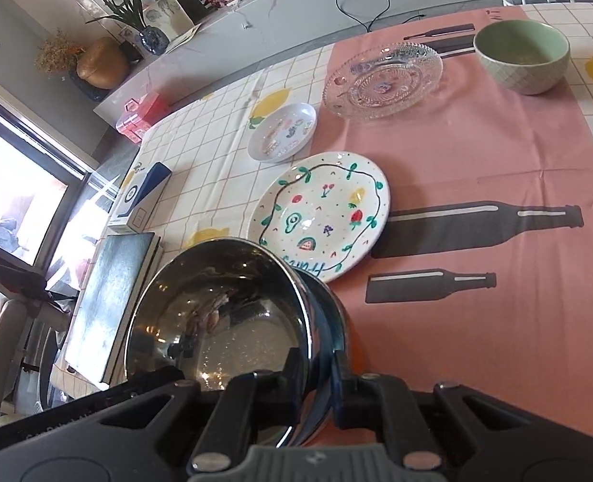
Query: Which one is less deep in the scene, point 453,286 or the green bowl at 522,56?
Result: I'd say point 453,286.
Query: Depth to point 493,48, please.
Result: That's 292 millimeters.
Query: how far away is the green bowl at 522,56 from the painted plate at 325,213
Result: About 278 millimeters apart.
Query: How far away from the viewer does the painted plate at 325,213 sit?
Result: 334 millimeters from the camera.
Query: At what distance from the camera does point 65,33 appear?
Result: Close to 1717 millimeters.
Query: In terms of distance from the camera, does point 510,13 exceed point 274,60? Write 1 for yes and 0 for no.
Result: 0
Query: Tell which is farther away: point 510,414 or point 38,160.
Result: Point 38,160 is the farther one.
